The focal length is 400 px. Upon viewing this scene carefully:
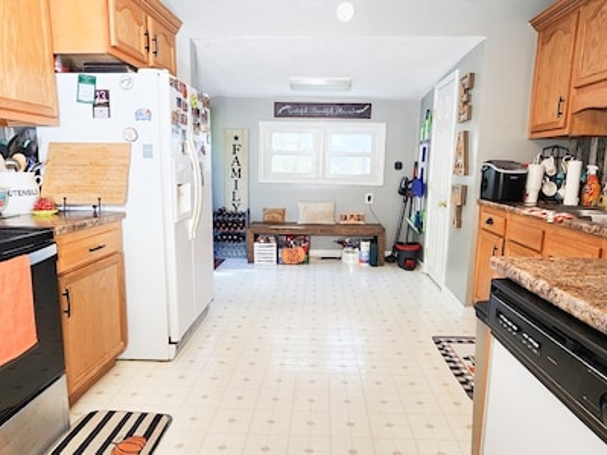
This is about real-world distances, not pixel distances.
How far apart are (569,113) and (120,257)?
283 centimetres

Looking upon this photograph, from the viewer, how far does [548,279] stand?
89 cm

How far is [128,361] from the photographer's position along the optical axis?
7.90 feet

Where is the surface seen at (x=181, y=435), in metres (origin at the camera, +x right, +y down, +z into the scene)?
(-0.54, 0.92, 1.76)

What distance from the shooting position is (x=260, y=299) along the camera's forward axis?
3.59 m

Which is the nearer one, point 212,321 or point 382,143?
point 212,321

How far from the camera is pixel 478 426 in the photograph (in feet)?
3.79

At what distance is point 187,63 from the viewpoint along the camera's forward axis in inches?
118

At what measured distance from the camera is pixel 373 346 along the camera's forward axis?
266cm

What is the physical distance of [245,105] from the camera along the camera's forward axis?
5273mm

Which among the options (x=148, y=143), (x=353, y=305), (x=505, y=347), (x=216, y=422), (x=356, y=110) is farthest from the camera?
(x=356, y=110)

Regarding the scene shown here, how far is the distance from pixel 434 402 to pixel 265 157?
156 inches

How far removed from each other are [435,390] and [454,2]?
2.56 metres

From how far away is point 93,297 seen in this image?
2010 mm

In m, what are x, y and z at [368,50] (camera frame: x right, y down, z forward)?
(0.53, -1.43, 3.21)

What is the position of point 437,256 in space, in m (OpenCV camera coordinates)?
(1.35, 0.29, 3.99)

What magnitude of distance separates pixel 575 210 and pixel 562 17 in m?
1.24

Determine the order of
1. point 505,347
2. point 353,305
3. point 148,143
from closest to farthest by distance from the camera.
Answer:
point 505,347
point 148,143
point 353,305

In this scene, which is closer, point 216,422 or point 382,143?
point 216,422

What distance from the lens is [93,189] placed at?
2205 millimetres

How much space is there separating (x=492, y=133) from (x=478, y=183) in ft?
1.23

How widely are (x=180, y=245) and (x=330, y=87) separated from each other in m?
2.85

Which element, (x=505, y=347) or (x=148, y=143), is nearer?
(x=505, y=347)
